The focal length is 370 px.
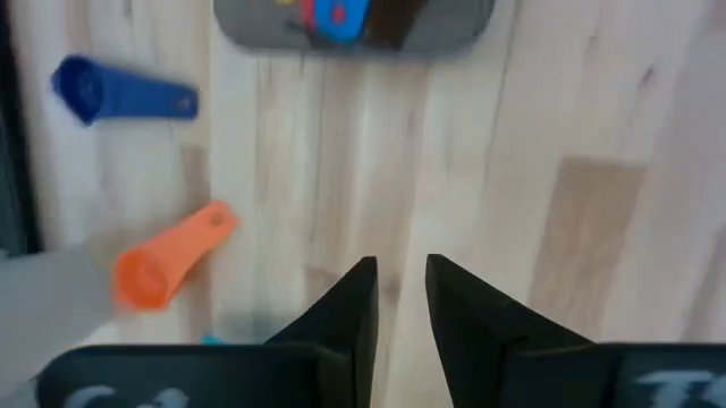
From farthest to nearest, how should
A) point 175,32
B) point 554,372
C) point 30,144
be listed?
point 30,144 > point 175,32 > point 554,372

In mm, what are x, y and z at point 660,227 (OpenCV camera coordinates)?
(176, 12, 217)

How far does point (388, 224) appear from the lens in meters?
0.271

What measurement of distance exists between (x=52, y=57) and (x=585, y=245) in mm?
470

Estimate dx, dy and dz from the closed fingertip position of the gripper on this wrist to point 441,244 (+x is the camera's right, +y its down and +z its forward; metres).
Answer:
(0.044, 0.007, 0.152)

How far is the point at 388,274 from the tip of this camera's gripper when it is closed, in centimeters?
17.4

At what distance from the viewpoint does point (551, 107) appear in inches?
8.70

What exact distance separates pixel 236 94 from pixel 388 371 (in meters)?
0.253

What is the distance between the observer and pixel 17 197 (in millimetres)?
377

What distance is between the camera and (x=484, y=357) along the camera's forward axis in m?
0.065

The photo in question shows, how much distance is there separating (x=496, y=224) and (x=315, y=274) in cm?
14.6

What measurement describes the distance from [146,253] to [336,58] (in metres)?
0.226

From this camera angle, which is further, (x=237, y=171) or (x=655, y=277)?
(x=237, y=171)

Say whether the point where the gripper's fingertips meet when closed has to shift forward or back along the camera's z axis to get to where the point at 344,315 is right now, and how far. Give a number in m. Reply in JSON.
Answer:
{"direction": "back", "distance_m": 0.041}

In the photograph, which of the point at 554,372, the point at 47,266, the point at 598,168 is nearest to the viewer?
the point at 554,372

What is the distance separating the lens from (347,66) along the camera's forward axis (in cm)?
25.4

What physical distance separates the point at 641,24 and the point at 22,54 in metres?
0.501

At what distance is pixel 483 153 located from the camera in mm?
239

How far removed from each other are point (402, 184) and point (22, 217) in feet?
1.336

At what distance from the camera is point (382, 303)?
28.8 cm

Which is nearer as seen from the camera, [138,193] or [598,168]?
[598,168]

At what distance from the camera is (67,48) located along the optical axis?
0.327 meters

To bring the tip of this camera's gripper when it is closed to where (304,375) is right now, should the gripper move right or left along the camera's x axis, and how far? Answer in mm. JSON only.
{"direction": "left", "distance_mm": 16}

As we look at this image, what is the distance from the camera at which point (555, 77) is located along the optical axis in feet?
0.711

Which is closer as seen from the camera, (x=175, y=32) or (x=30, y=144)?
(x=175, y=32)

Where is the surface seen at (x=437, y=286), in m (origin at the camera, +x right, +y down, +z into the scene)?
(0.017, 0.019, 0.090)

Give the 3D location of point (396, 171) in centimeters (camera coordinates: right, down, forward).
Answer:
(2.1, -2.5, 26.0)
